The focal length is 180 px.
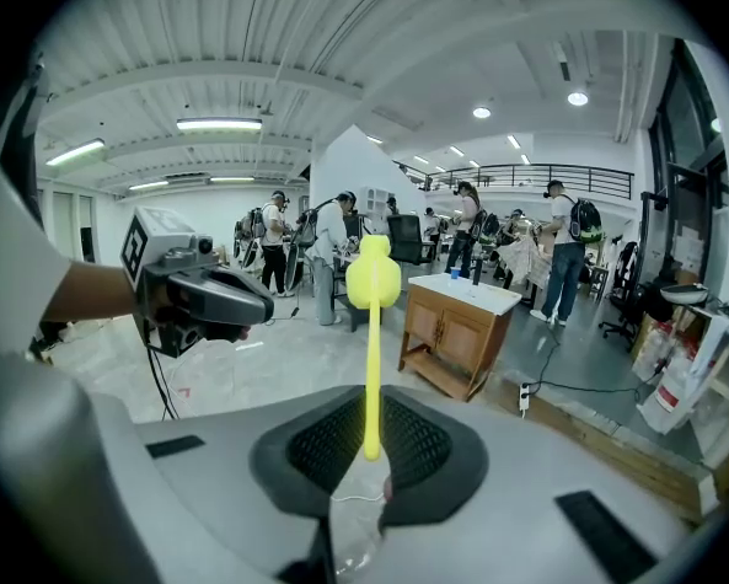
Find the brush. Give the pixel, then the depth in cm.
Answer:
[374, 282], 12.2 cm

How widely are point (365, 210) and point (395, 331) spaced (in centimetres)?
365.8

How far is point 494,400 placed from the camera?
925 millimetres

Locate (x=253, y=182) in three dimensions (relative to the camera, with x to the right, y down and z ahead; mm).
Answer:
(-3425, -3364, 4808)

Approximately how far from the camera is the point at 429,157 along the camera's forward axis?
16.667ft

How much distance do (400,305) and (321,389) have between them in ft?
5.62

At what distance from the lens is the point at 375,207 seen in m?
4.78

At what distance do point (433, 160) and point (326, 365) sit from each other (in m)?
6.70

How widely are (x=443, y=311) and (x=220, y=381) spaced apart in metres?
1.72

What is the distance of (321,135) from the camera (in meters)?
2.75

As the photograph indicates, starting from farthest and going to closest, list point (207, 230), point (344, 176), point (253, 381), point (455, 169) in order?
point (455, 169)
point (207, 230)
point (344, 176)
point (253, 381)

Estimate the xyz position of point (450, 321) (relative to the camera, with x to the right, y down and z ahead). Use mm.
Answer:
(484, 166, 974)

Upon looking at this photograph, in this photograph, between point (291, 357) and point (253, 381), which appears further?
point (291, 357)

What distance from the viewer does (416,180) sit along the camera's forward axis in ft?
18.30

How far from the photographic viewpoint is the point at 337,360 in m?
1.55

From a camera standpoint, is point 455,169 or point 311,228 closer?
point 311,228

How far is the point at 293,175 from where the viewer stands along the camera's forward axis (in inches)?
187.22

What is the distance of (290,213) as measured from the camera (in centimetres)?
545.6
